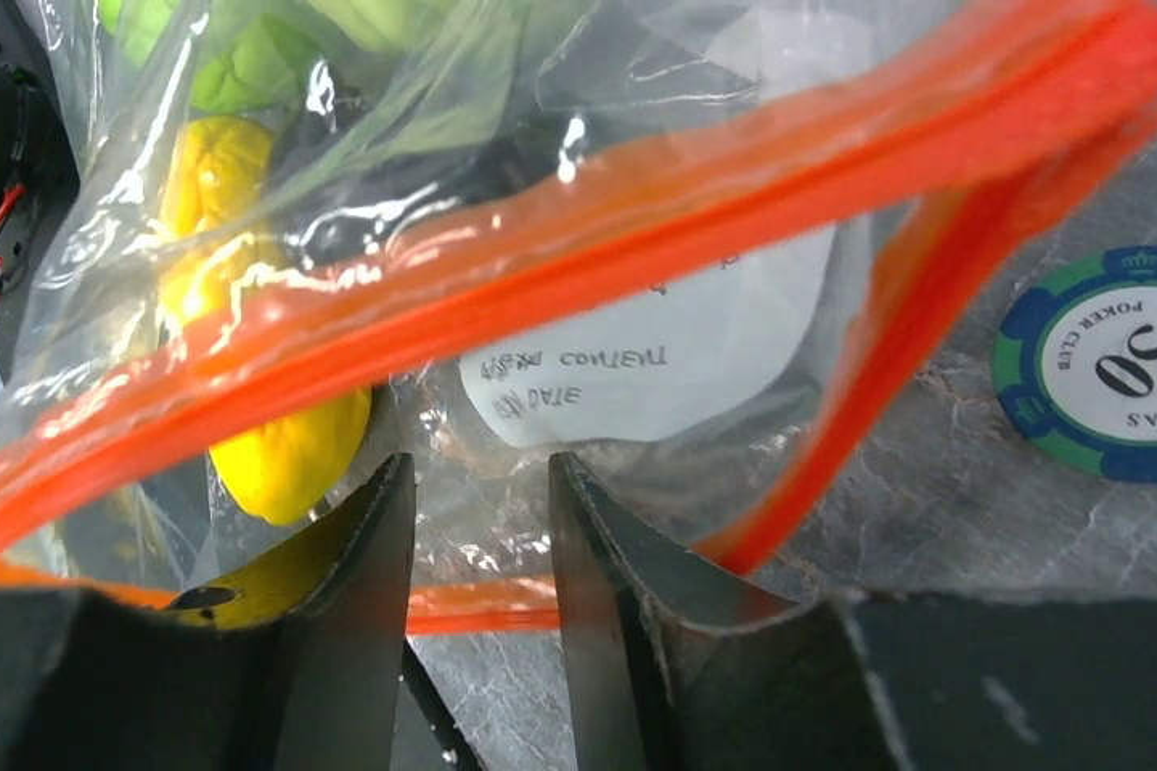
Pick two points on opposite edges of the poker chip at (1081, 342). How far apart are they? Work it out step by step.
True size ≈ 3.7 cm
Opposite edges: (1081, 259), (1081, 469)
Apparent size = 469 - 259 = 210 px
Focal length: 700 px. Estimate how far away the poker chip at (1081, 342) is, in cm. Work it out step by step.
Depth = focal length * true size / apparent size = 700 * 3.7 / 210 = 12.3 cm
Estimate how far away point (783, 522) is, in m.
0.144
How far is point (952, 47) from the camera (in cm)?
13.5
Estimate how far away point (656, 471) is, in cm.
16.0
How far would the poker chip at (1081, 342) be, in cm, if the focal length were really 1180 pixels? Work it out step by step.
Depth = focal length * true size / apparent size = 1180 * 3.7 / 210 = 20.8 cm
